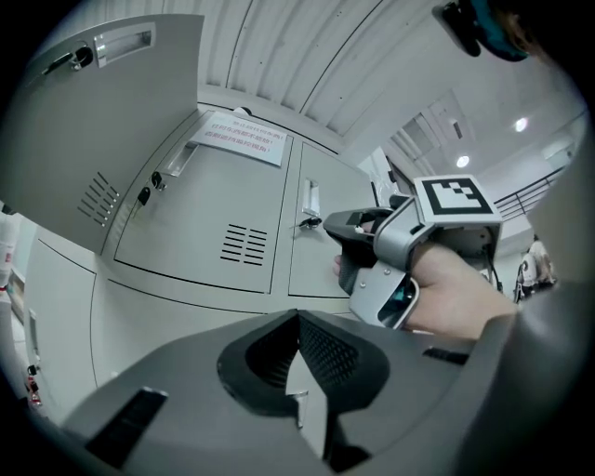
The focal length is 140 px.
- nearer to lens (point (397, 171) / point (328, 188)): point (328, 188)
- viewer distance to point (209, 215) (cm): 21
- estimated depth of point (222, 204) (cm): 22
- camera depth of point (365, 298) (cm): 10
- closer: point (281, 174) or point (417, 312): point (417, 312)
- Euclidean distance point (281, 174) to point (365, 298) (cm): 29
